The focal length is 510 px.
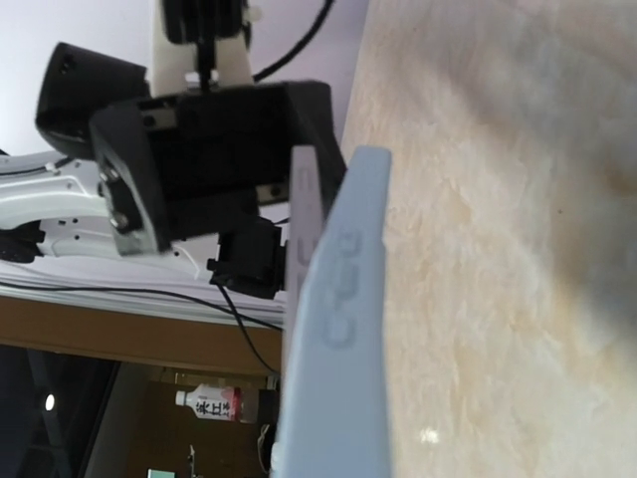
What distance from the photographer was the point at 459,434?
237 millimetres

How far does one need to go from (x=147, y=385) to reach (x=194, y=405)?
572.2cm

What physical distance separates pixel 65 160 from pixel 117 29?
33.4 cm

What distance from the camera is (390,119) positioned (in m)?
0.45

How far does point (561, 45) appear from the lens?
181 millimetres

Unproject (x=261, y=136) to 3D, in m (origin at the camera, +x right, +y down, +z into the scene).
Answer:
(-0.026, -0.050, 0.246)

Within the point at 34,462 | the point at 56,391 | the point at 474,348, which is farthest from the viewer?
the point at 56,391

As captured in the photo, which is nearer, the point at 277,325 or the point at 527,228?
the point at 527,228

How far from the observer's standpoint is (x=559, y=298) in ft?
0.56

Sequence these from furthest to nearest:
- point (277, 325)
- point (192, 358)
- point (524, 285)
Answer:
1. point (192, 358)
2. point (277, 325)
3. point (524, 285)

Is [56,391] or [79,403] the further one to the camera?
[79,403]

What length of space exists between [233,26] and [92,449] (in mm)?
6591

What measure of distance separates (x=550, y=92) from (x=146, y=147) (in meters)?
0.16

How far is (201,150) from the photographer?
0.24 metres

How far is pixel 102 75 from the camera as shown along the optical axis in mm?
278

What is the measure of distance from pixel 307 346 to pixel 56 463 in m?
6.21

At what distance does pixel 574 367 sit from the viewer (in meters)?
0.16

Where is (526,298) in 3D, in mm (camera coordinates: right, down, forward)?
(86, 24, 195)

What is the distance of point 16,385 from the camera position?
4.36 m

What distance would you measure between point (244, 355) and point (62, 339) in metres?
0.66

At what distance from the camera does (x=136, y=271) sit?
2.726 feet

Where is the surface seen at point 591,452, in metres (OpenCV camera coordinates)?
(0.087, 0.067, 0.140)

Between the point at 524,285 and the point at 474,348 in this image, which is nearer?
the point at 524,285
